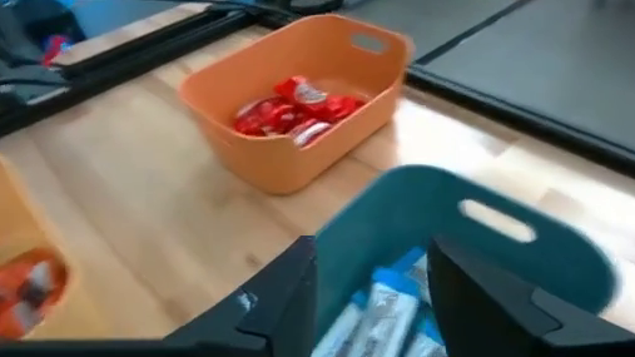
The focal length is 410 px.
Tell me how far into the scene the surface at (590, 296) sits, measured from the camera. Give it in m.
The estimated depth of the surface at (590, 296) from the camera is 0.200 metres.
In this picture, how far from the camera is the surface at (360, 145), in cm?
Measured from the camera, the surface at (360, 145) is 41.0 centimetres away.
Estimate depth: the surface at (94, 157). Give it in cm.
The camera sees the surface at (94, 157) at a depth of 44.9 centimetres.
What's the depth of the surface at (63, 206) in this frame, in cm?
The surface at (63, 206) has a depth from the camera of 39.8 centimetres.
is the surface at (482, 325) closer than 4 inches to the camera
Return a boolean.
true
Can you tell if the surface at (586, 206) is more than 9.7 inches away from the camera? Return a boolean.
true
